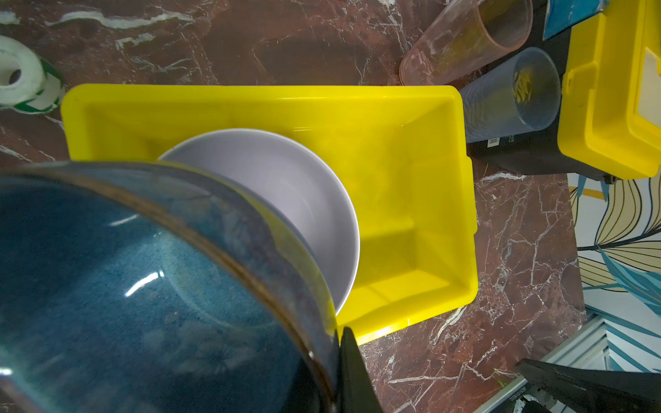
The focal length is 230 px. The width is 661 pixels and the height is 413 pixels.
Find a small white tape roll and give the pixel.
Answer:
[25,78]

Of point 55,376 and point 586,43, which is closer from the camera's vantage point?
point 55,376

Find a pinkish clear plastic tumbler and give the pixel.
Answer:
(465, 39)

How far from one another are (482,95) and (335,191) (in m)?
0.238

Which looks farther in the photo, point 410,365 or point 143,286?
point 410,365

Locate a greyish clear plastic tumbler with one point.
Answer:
(511, 96)

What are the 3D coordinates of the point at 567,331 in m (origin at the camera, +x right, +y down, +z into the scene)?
(0.526, 0.260, 0.512)

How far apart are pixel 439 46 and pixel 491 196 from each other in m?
0.276

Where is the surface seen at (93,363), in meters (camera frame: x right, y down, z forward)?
(-0.114, 0.071, 0.111)

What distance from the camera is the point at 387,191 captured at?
0.351m

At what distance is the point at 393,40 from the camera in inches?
13.99

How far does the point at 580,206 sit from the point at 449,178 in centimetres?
48.2

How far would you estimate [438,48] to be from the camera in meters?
0.281

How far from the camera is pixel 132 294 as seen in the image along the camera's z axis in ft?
0.402

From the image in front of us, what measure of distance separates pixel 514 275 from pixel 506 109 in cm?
34.4

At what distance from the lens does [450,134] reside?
28.3 centimetres

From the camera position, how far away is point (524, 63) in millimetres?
266

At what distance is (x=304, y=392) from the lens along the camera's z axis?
0.206 ft

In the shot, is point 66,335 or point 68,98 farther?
point 68,98

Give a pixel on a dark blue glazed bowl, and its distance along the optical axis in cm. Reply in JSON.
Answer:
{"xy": [125, 286], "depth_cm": 12.0}

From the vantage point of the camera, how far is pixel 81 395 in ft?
0.347
